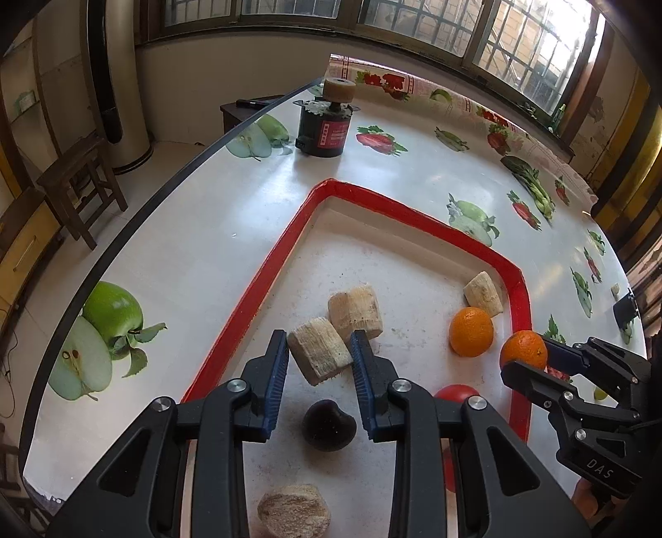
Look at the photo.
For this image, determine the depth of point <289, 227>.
16.1 cm
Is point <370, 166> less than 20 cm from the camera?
nope
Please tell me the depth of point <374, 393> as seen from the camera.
7.4 cm
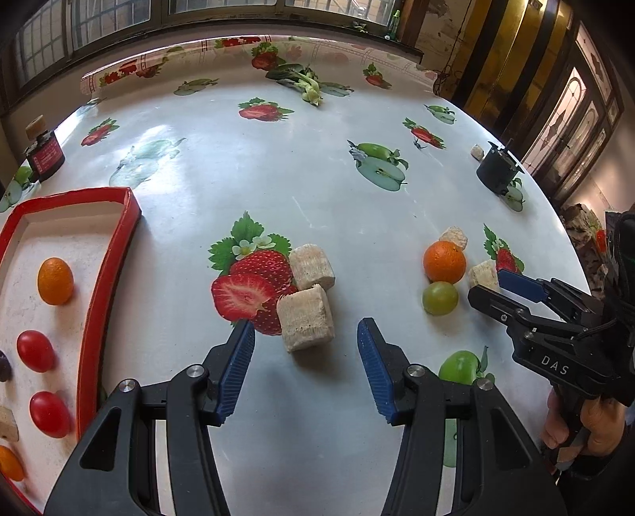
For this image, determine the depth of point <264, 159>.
22.7 cm
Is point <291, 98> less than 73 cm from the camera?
yep
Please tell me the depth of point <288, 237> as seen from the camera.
18.0 cm
